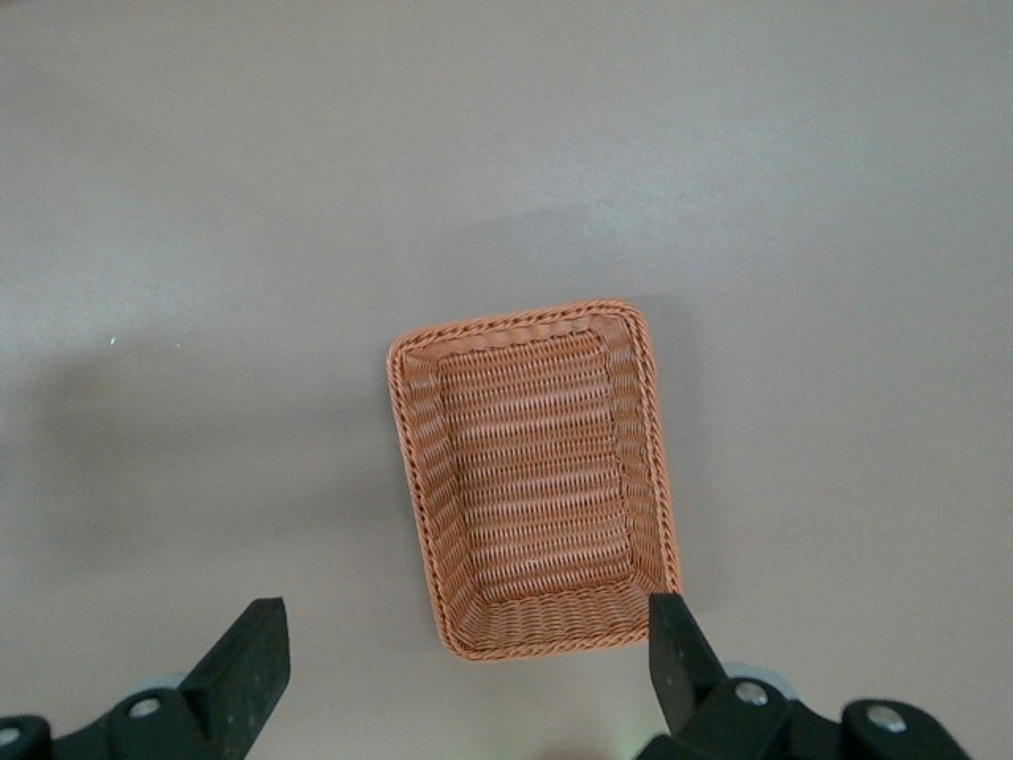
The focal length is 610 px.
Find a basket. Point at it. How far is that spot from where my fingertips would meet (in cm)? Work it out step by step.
Where the fingertips would meet: pixel (469, 605), depth ≈ 16.4 cm
Basket: pixel (529, 428), depth ≈ 63.4 cm
Forward = object depth − fingertip depth = 63.4 − 16.4 = 47.0 cm
Right of the fingertips ≈ 3.1 cm
Down from the fingertips ≈ -1.3 cm
Distance = √(forward² + right² + down²) = √(47.0² + 3.1² + (-1.3)²) = 47.1 cm
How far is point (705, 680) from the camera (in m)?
0.113
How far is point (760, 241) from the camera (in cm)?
59.5
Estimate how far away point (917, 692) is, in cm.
66.1
